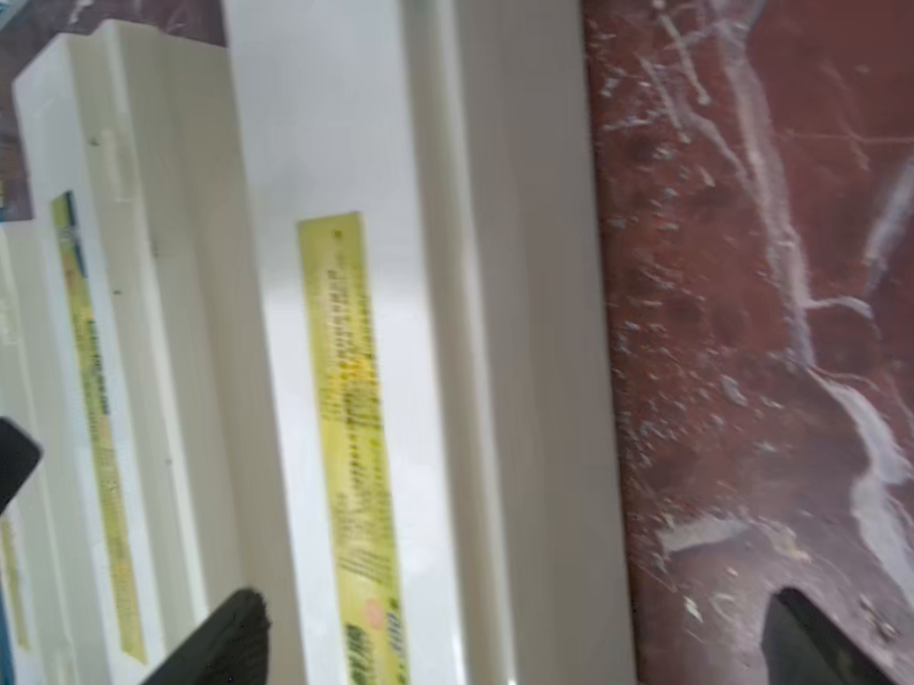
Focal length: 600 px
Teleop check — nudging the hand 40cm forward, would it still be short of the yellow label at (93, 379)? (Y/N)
N
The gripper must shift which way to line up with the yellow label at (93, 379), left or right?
Hmm, left.
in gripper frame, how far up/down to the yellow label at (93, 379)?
It's 7.7cm down.
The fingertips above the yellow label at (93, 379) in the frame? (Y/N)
N.
